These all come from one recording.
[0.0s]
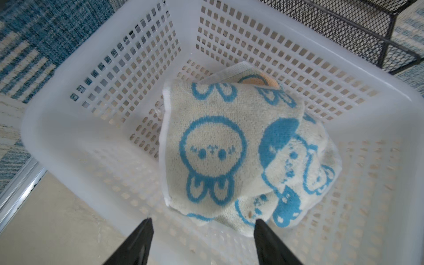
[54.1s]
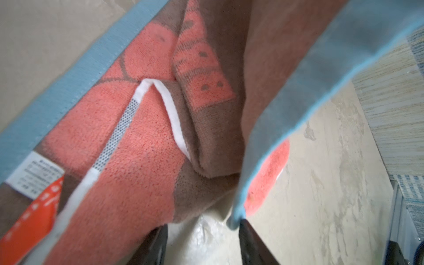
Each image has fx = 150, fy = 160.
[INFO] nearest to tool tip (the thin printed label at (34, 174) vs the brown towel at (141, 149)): the brown towel
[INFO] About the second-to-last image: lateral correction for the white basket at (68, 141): left
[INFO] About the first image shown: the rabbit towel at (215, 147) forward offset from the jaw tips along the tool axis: 0.03 meters
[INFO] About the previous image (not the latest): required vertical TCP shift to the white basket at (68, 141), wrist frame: 0.01 meters up
